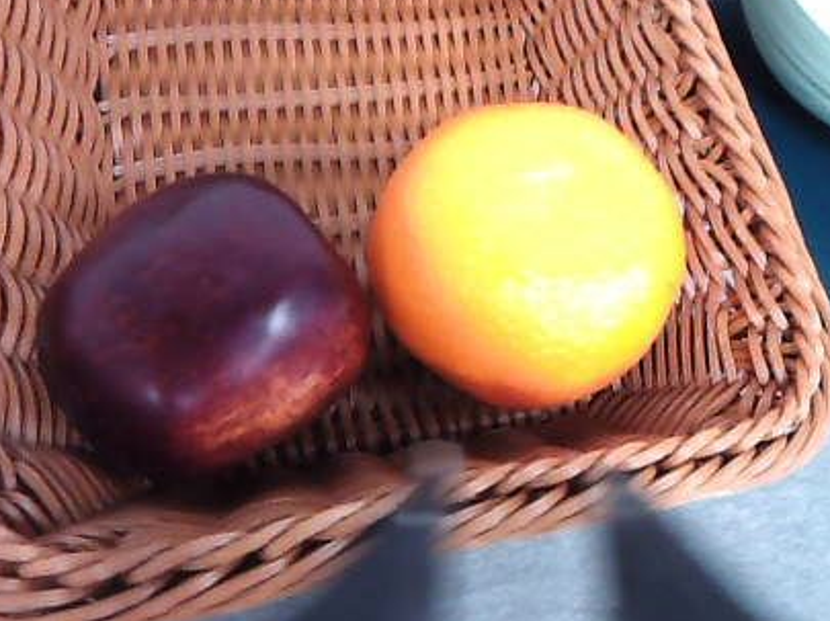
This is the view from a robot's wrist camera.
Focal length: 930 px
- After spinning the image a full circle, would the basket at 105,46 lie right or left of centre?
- left
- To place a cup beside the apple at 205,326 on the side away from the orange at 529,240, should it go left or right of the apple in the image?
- left
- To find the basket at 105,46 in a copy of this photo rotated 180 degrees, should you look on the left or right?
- right
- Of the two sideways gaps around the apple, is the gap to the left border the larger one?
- no
